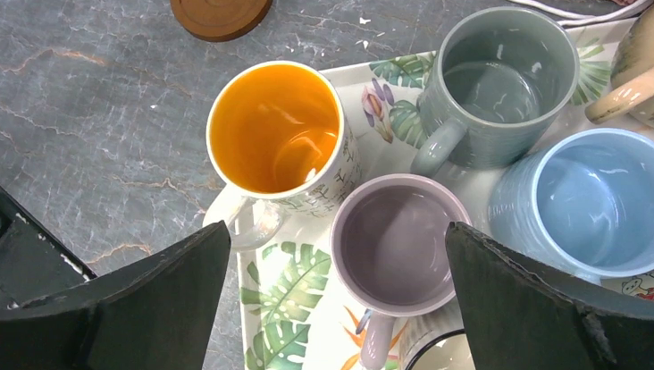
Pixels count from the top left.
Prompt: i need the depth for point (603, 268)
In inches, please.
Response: about 8.8 inches

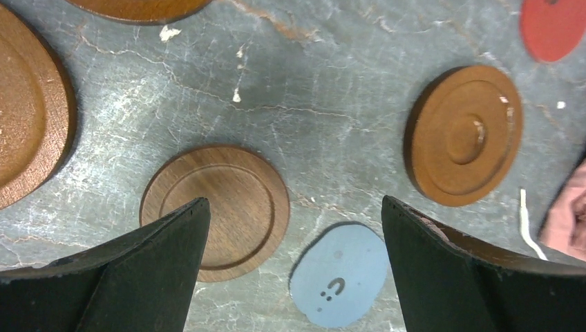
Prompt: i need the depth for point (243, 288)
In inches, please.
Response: about 8.2 inches

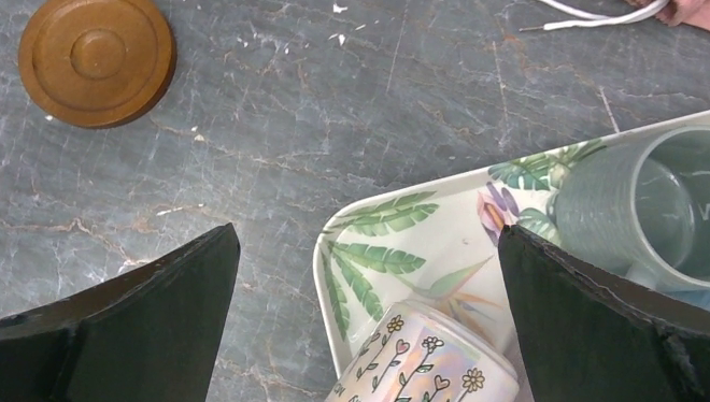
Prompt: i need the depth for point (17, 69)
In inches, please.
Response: about 13.7 inches

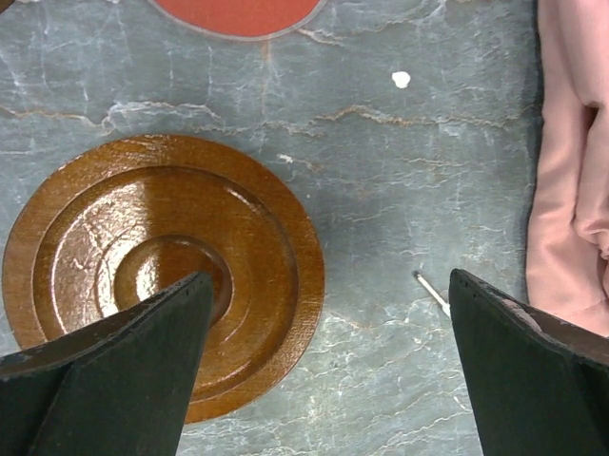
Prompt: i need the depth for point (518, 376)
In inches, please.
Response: about 3.5 inches

